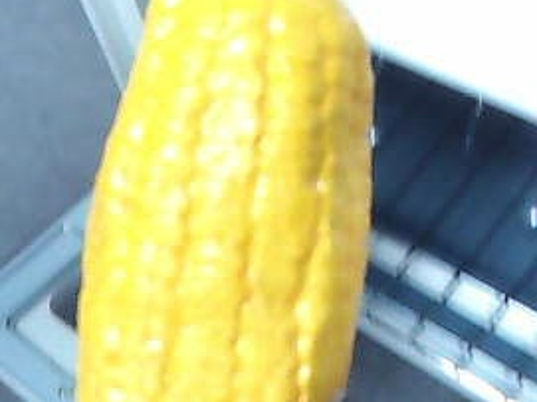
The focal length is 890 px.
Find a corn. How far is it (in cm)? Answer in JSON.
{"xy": [222, 333], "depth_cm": 11.0}
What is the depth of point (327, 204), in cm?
11.0
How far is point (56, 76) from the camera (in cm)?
62.8
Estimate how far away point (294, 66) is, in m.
0.107
